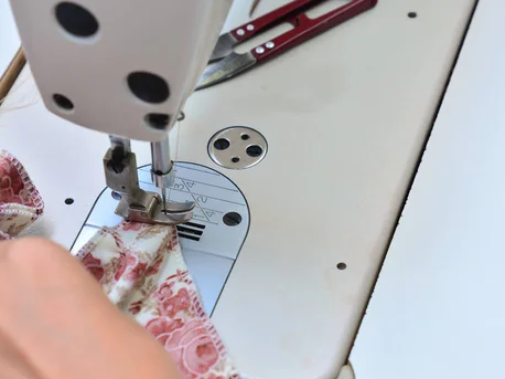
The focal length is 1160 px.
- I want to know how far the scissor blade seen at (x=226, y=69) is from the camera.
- 492 millimetres
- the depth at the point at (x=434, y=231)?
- 442 millimetres
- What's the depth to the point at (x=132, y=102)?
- 367 millimetres
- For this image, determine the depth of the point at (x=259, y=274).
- 427 millimetres
